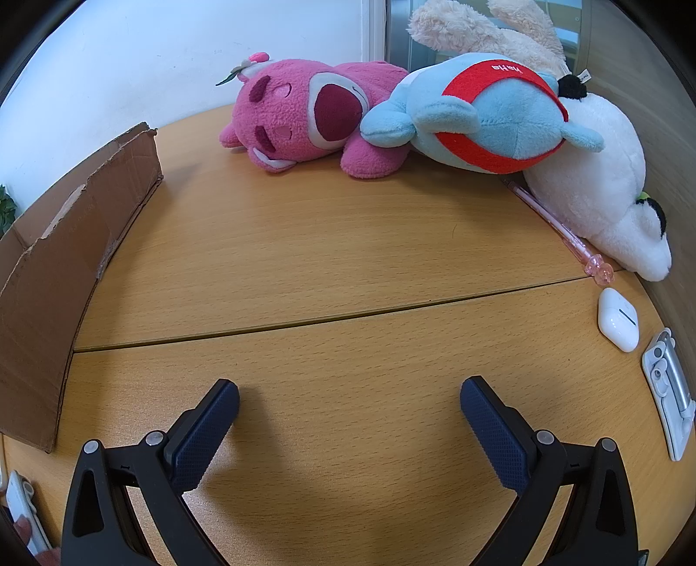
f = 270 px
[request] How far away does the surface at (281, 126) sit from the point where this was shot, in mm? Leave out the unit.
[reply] 186
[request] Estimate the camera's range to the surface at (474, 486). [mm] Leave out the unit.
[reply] 85
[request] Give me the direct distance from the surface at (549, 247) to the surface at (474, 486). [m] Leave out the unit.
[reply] 0.187
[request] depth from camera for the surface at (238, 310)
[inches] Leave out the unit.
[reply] 5.5
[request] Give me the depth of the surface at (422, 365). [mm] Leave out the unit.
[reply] 120
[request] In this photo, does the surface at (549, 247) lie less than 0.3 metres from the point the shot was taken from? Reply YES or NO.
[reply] YES
